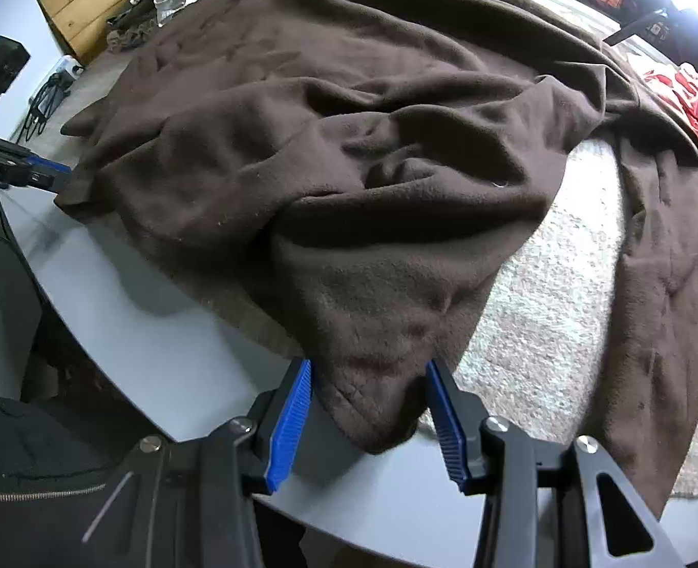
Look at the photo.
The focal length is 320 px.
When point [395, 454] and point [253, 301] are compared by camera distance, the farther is point [253, 301].
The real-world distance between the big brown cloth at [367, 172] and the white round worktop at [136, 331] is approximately 165 mm.
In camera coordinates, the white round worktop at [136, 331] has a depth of 164 mm.
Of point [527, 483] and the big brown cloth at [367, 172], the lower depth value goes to point [527, 483].
